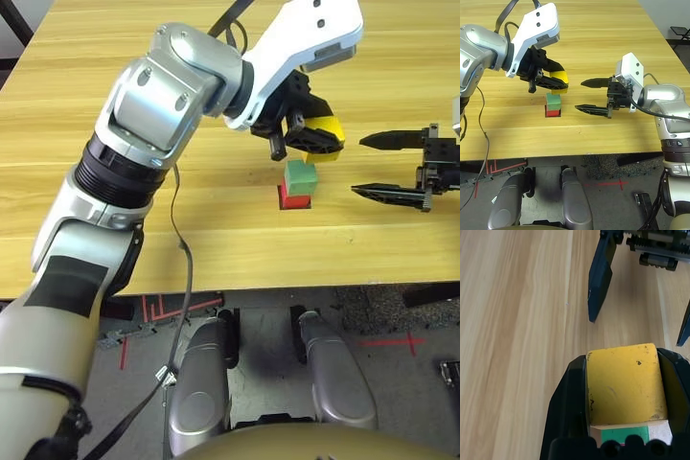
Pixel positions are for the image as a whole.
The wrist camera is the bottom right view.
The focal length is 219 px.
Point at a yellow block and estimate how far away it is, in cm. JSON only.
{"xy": [626, 383], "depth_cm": 10.8}
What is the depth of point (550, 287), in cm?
35.2
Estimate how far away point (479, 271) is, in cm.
39.2
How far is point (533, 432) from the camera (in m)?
0.27
